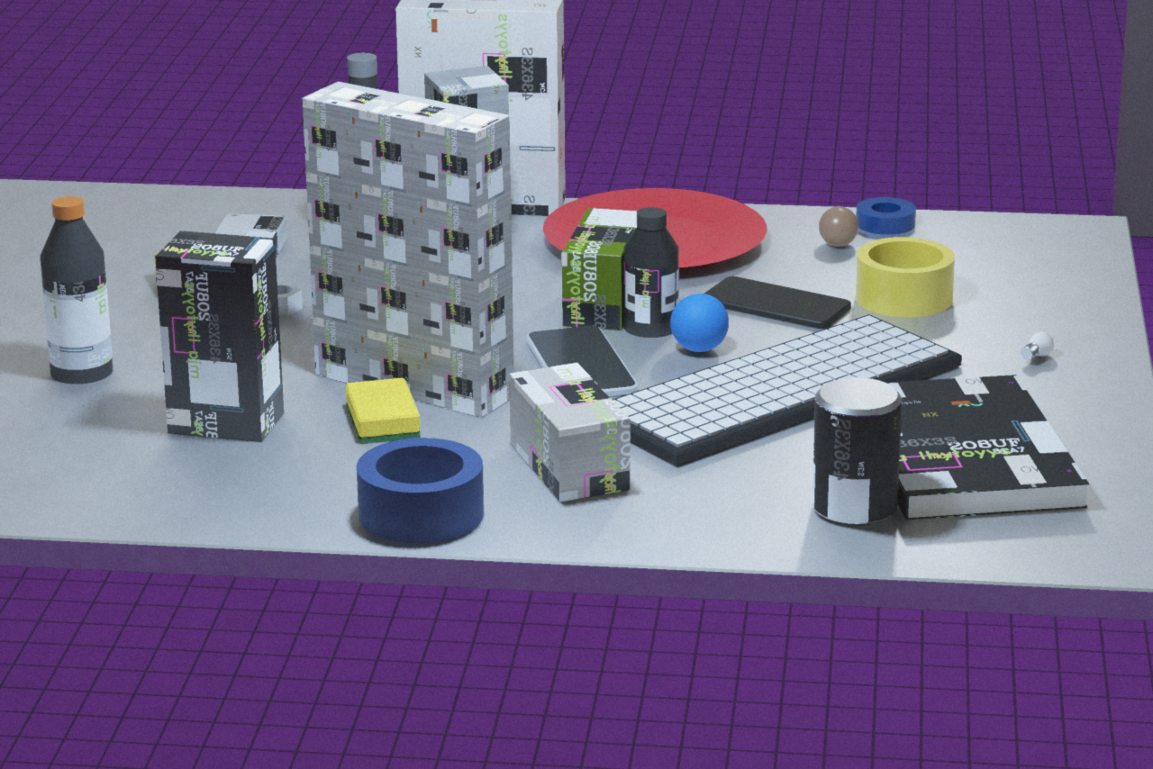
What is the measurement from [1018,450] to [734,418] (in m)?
0.262

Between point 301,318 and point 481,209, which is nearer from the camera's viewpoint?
point 481,209

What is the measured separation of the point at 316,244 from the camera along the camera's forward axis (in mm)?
2724

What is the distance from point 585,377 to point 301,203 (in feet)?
2.353

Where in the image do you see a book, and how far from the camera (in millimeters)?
(980,451), 2562 millimeters

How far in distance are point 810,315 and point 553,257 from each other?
0.316 meters

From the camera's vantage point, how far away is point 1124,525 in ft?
8.139

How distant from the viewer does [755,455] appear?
2.614m

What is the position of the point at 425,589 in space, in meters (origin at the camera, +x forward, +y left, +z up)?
(3.899, 0.203, -0.276)

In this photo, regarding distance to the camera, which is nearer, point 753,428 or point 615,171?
point 753,428

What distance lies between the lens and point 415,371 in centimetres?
271.4

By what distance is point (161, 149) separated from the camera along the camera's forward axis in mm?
5539

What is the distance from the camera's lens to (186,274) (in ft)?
8.508

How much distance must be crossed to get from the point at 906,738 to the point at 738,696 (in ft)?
0.742

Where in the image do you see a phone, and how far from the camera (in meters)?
(779,302), 2.923 meters

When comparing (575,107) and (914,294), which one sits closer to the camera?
(914,294)

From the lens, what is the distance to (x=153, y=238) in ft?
10.242

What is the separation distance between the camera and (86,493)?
255.1 centimetres

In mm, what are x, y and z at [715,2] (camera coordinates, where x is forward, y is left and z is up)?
(6407, -308, 847)
